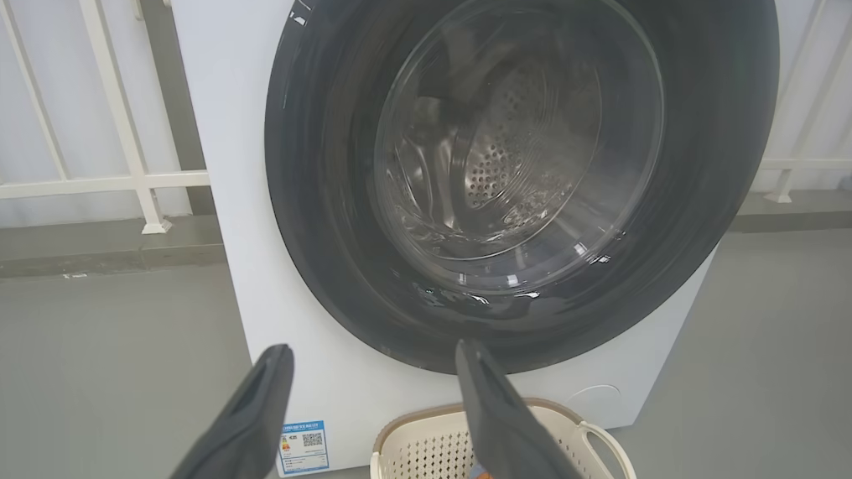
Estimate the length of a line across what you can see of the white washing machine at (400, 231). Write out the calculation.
Real span ≈ 50.7 cm
Edge pixels: (222, 231), (724, 231)
Apparent span = 724 - 222 = 502 px
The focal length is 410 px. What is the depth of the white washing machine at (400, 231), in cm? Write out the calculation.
Depth = focal length * real span / apparent span = 410 * 50.7 / 502 = 41.4 cm
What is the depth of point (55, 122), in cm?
98.6
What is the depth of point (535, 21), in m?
0.357
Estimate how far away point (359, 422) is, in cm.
54.4
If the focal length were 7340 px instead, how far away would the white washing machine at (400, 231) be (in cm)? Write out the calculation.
Depth = focal length * real span / apparent span = 7340 * 50.7 / 502 = 741.3 cm
